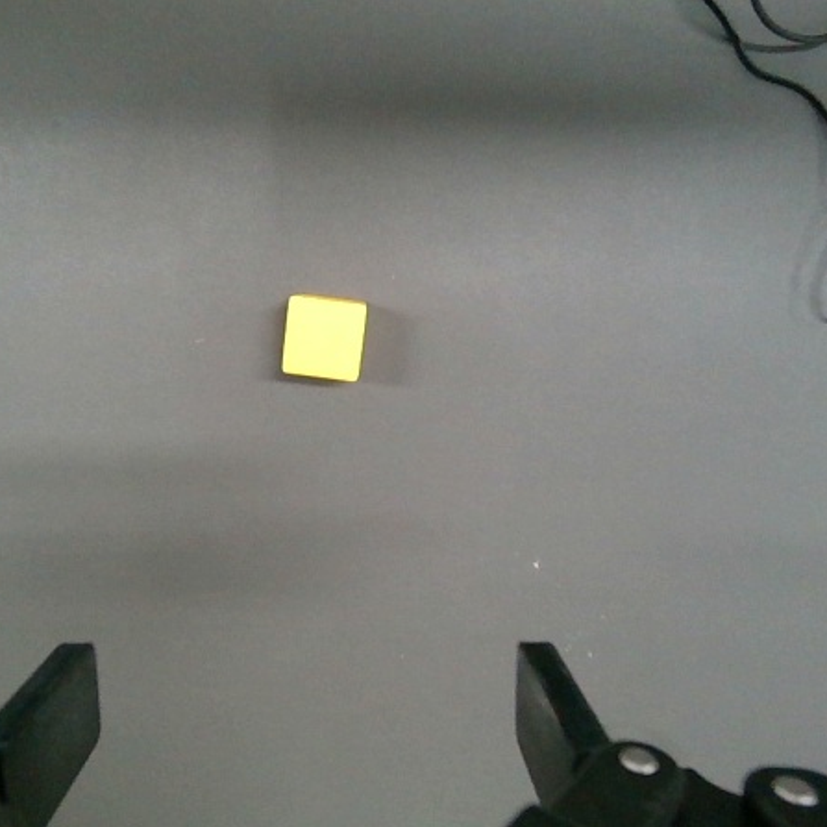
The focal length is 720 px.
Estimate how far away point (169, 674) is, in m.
0.560
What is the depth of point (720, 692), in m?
0.553
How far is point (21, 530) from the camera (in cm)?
54.1
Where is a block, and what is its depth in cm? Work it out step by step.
Location: (324, 328)
Opposite edges: (319, 378), (328, 298)
Apparent size = sqrt((328 - 319)^2 + (378 - 298)^2) = 81 px
Physical size ≈ 5.2 cm
Depth = focal length * physical size / apparent size = 720 * 5.2 / 81 = 46.2 cm
